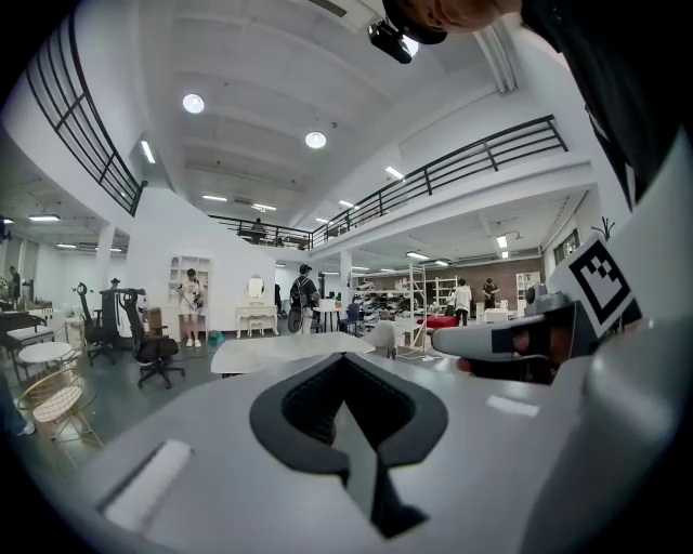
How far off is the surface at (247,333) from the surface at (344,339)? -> About 319 cm
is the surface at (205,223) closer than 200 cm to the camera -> No
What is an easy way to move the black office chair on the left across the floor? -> Roll it on its casters
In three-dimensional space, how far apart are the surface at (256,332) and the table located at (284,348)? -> About 314 cm
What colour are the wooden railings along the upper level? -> The railings along the upper level are black and look like metal rather than wood.
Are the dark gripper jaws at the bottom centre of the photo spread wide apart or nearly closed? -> Nearly closed
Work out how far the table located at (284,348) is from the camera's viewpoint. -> About 112 cm
